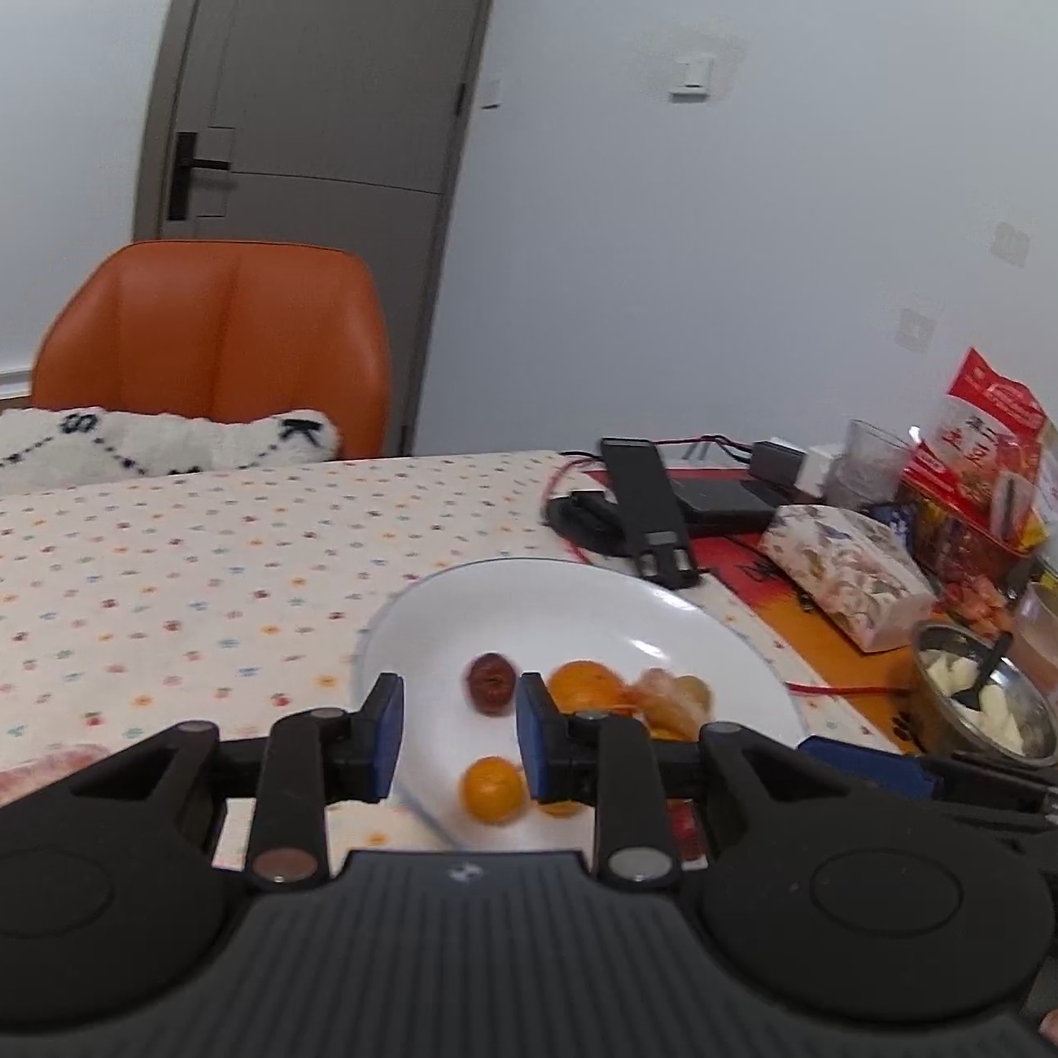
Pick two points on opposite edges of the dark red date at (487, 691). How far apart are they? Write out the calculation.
Actual size ≈ 2.9 cm
Edge pixels: (483, 714), (495, 653)
Apparent size = √((495 − 483)² + (714 − 653)²) = 62 px
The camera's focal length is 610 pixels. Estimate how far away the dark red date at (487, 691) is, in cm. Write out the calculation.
Distance = focal length × actual size ÷ apparent size = 610 × 2.9 ÷ 62 = 28.5 cm
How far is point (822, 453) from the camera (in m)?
0.58
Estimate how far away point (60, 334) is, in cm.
61.5
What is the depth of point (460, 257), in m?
1.61
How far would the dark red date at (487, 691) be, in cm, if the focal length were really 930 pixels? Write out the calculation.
Distance = focal length × actual size ÷ apparent size = 930 × 2.9 ÷ 62 = 43.5 cm
